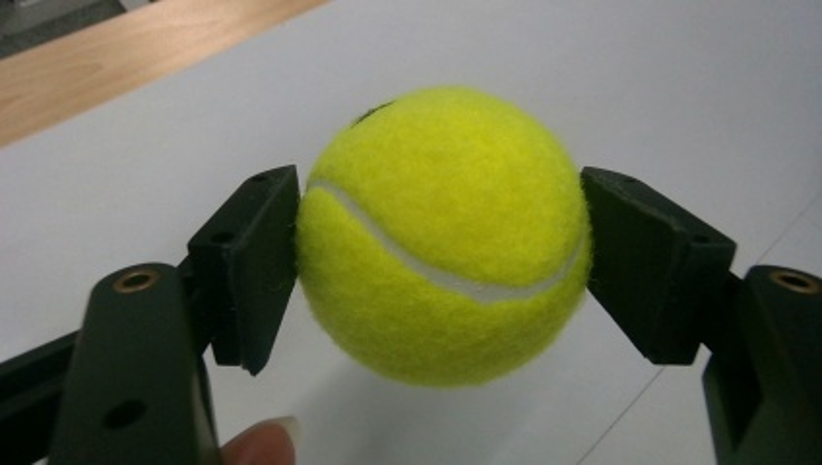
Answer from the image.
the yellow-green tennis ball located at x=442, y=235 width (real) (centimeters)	6.7
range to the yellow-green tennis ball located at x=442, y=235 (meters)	0.083
